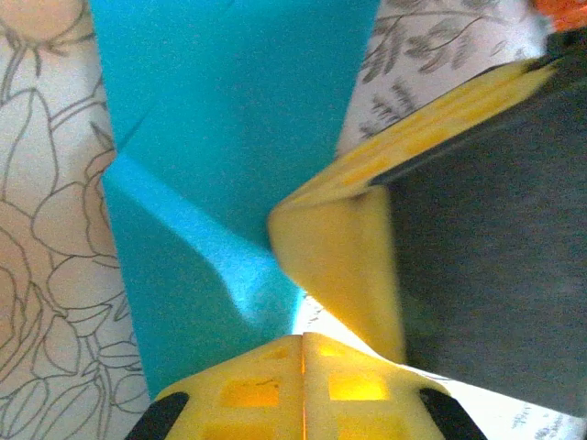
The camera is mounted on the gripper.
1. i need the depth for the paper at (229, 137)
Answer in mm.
81 mm
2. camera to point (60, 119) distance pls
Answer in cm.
6.5 cm
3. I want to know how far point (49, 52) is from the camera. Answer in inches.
2.5 in
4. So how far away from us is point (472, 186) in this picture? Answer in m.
0.051 m
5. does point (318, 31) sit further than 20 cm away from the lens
no
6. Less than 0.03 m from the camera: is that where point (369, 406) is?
no
